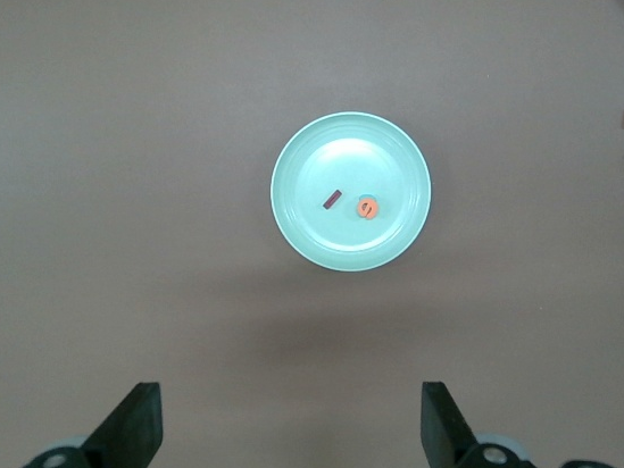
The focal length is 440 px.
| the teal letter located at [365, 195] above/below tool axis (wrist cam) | up: 64mm |
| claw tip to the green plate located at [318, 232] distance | 406mm |
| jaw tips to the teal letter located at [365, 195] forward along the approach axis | 403mm |
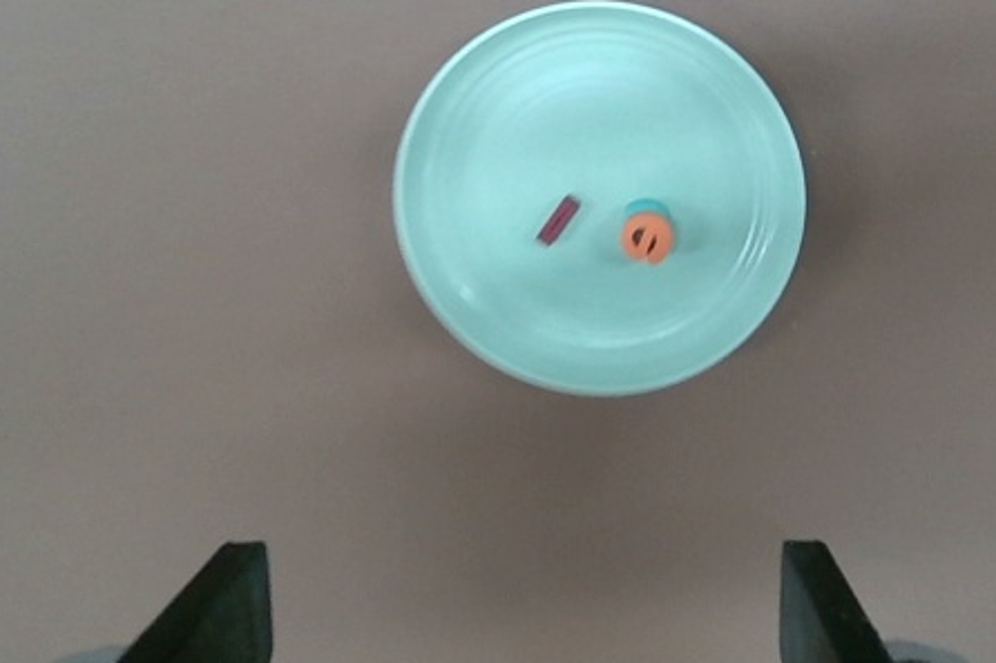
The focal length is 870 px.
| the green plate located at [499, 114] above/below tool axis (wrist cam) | up: 97mm |
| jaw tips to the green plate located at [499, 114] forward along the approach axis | 269mm |
